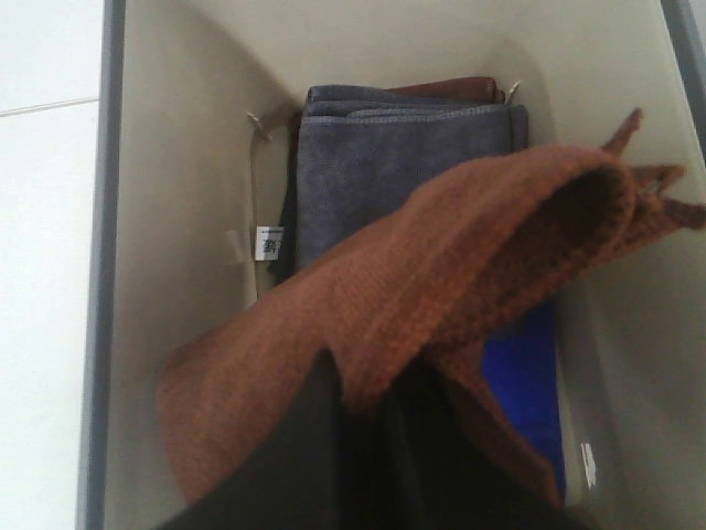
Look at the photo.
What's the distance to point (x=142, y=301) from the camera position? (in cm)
approx. 24.9 cm

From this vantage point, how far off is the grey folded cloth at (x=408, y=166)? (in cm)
approx. 39.9 cm

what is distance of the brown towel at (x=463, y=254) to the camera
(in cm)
approx. 9.8 cm

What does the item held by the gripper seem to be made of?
It seems to be made of soft, fuzzy fabric.

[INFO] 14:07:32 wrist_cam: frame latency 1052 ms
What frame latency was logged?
The logged frame latency was 1052 ms.

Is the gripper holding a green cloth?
No, the cloth in the gripper is reddish-brown.

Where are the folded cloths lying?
They are lying inside a beige bin with dark edges.

